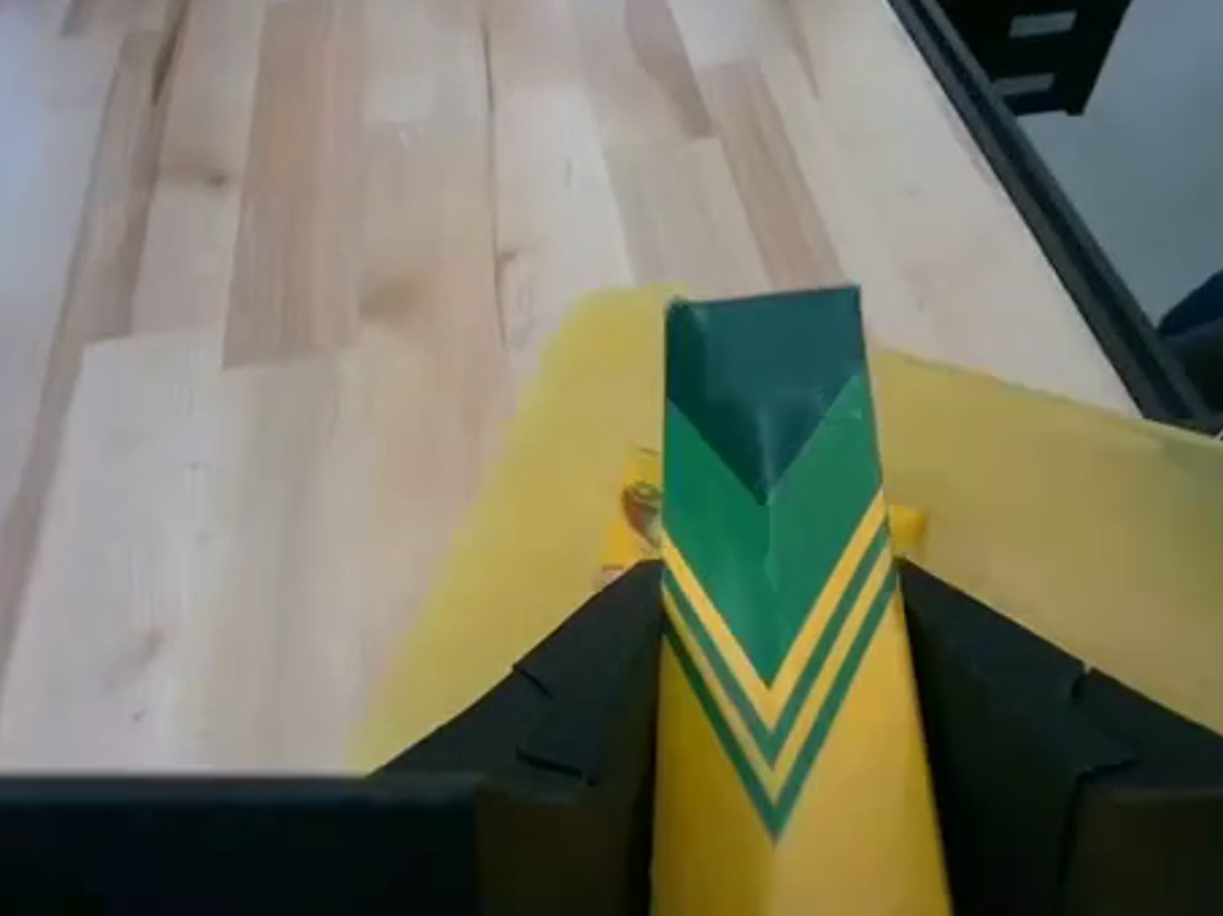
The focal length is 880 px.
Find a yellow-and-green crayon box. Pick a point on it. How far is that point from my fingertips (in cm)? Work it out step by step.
Where the fingertips would meet: at (777, 590), depth ≈ 11.0 cm
Yellow-and-green crayon box: at (762, 552), depth ≈ 8.8 cm
Ahead = object depth − fingertip depth = 8.8 − 11.0 = -2.2 cm
Right of the fingertips ≈ -0.3 cm
Down from the fingertips ≈ -0.8 cm
Total distance = √(ahead² + right² + down²) = √((-2.2)² + (-0.3)² + (-0.8)²) = 2.4 cm
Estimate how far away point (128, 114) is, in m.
0.35
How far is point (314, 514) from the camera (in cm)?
24.4
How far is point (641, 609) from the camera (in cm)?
8.9
